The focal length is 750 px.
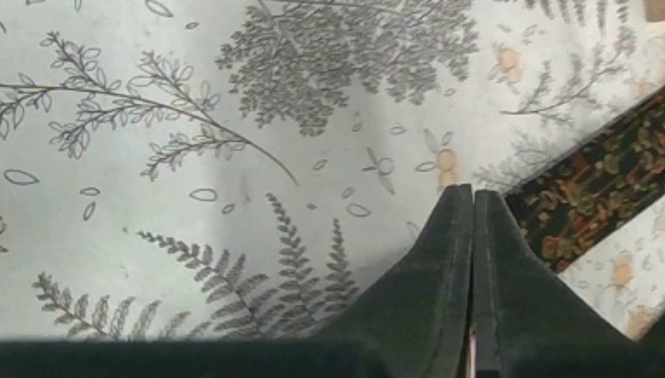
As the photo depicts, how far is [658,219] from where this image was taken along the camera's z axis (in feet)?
1.304

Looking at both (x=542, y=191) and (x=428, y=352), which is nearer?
(x=428, y=352)

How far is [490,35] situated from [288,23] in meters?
0.103

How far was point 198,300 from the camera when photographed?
248 millimetres

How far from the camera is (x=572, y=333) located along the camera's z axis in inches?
3.01

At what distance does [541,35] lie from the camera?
1.122 ft

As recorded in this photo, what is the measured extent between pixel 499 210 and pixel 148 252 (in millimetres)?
139

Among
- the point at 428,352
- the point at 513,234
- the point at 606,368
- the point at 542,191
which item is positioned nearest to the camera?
the point at 606,368

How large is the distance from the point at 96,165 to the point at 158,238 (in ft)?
0.093

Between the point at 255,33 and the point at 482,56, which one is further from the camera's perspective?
the point at 482,56

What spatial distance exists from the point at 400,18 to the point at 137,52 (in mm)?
105

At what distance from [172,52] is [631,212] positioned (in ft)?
0.799

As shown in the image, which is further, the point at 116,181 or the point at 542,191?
the point at 542,191

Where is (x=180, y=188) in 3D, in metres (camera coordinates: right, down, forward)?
(-0.045, -0.001, 0.244)

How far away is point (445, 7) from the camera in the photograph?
1.006 feet

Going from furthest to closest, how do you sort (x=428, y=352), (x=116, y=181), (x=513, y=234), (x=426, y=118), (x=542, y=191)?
(x=542, y=191) → (x=426, y=118) → (x=116, y=181) → (x=513, y=234) → (x=428, y=352)

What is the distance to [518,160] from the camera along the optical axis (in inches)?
13.08

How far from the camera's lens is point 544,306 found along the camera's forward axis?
3.41 inches

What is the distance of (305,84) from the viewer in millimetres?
269

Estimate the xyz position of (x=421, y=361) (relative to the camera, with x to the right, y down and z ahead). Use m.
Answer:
(0.009, 0.016, 0.072)

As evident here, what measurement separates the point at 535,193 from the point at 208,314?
0.154 m

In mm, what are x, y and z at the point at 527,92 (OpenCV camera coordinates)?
(90, -44, 336)

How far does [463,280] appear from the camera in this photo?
97 mm
